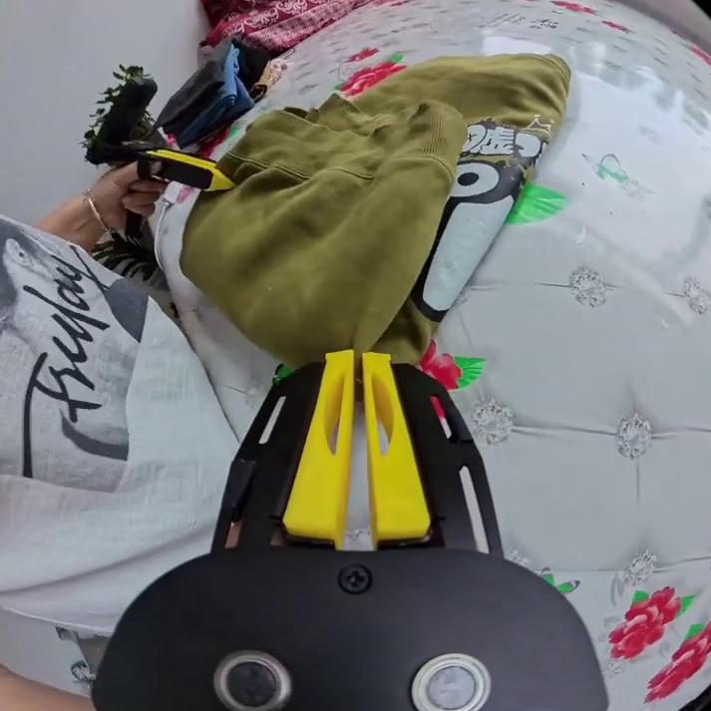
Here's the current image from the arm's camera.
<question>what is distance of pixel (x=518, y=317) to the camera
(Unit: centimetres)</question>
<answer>15.7 cm</answer>
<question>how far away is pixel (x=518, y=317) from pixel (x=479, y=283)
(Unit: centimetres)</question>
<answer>3.5 cm</answer>
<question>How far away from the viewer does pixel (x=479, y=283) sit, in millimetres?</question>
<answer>174 mm</answer>
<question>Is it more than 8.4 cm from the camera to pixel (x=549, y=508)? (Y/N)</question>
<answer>Y</answer>
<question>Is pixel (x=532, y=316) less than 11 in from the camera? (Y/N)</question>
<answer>Y</answer>
